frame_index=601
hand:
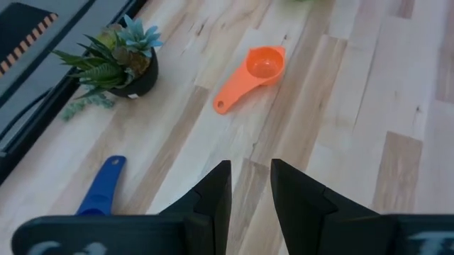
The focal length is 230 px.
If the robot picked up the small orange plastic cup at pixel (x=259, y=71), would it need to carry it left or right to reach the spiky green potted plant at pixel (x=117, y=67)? left
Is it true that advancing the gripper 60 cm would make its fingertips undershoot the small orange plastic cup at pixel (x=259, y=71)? no
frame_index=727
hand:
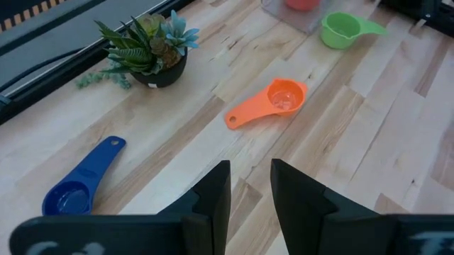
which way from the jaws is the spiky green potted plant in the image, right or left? left
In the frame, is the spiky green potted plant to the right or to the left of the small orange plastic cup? left
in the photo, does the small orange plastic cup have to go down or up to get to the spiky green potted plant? up
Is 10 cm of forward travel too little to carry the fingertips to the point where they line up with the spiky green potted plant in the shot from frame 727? yes
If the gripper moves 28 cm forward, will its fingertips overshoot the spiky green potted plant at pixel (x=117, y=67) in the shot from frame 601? yes
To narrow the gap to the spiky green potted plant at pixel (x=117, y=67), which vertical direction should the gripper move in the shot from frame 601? up
